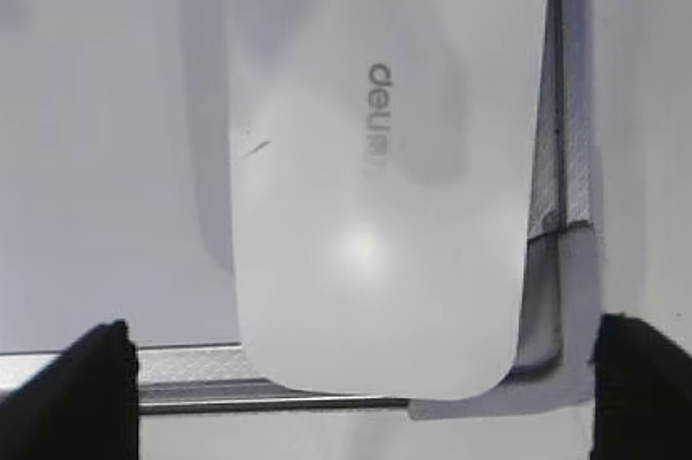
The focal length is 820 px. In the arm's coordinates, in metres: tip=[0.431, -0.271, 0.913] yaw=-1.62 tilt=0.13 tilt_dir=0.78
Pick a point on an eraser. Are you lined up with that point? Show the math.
Eraser: pixel (382, 114)
Where the gripper would land: (382, 230)
Error right in the picture ≈ 0.000 m
Error up in the picture ≈ 0.025 m
Picture right, in the arm's axes = (cos(yaw), sin(yaw)) = (cos(-1.62), sin(-1.62)) = (-0.049, -0.999)
Picture up, in the arm's axes = (-sin(yaw), cos(yaw)) = (0.999, -0.049)
Move = error right × picture right + error up × picture up = 0.000 × (-0.049, -0.999) + 0.025 × (0.999, -0.049) = (0.025, -0.001) m
Target = tip + move = (0.431, -0.271) + (0.025, -0.001) = (0.456, -0.272) m
Length of the move = √(0.025² + (-0.001)²) = 0.025 m
Lined up (within 0.02 m)? 0.025 ≥ 0.02, so no
